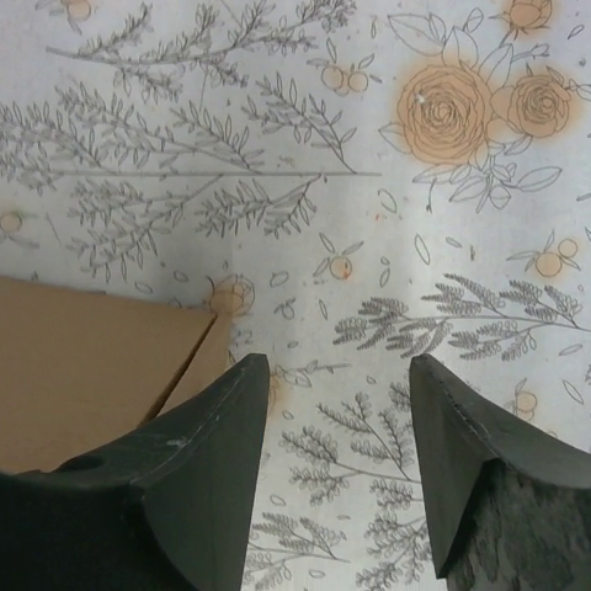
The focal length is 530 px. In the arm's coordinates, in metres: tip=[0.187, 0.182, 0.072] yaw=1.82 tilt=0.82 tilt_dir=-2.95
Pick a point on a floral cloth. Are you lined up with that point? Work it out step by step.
Floral cloth: pixel (526, 187)
Going straight down, the gripper lands at: (329, 336)
Error right in the picture ≈ 0.084 m
Error up in the picture ≈ 0.062 m
Picture right, in the arm's axes = (cos(yaw), sin(yaw)) = (cos(1.82), sin(1.82)) = (-0.247, 0.969)
Picture up, in the arm's axes = (-sin(yaw), cos(yaw)) = (-0.969, -0.247)
Move = error right · picture right + error up · picture up = 0.084 · (-0.247, 0.969) + 0.062 · (-0.969, -0.247) = (-0.081, 0.066) m
Target = tip + move = (0.187, 0.182) + (-0.081, 0.066) = (0.106, 0.248) m
Length of the move = √((-0.081)² + 0.066²) = 0.104 m
Lined up (within 0.02 m)? 0.104 ≥ 0.02, so no
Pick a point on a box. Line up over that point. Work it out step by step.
Box: pixel (43, 382)
Going straight down, the gripper lands at: (329, 336)
Error right in the picture ≈ -0.092 m
Error up in the picture ≈ -0.008 m
Picture right, in the arm's axes = (cos(yaw), sin(yaw)) = (cos(1.82), sin(1.82)) = (-0.247, 0.969)
Picture up, in the arm's axes = (-sin(yaw), cos(yaw)) = (-0.969, -0.247)
Move = error right · picture right + error up · picture up = -0.092 · (-0.247, 0.969) + (-0.008) · (-0.969, -0.247) = (0.030, -0.087) m
Target = tip + move = (0.187, 0.182) + (0.030, -0.087) = (0.217, 0.095) m
Length of the move = √(0.030² + (-0.087)²) = 0.092 m
Already lined up (within 0.02 m)? 0.092 ≥ 0.02, so no
